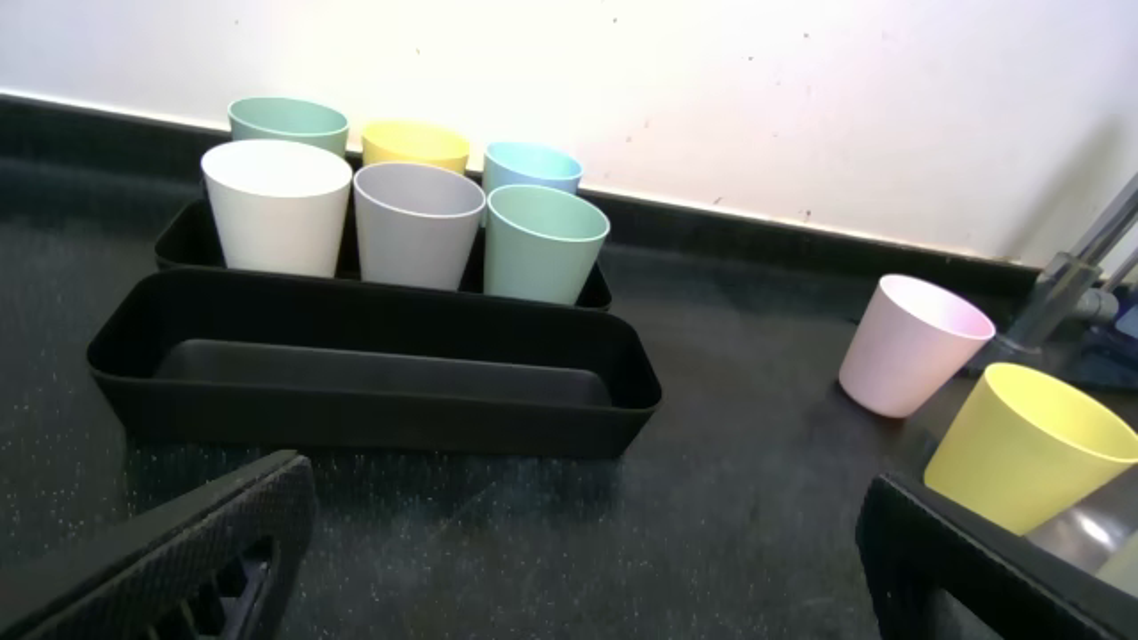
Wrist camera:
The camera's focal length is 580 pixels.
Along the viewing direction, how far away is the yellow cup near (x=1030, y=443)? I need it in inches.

Approx. 11.6 in

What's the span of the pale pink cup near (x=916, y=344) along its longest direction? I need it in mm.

Approx. 100 mm

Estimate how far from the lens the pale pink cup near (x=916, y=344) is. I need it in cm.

Approx. 37.5 cm

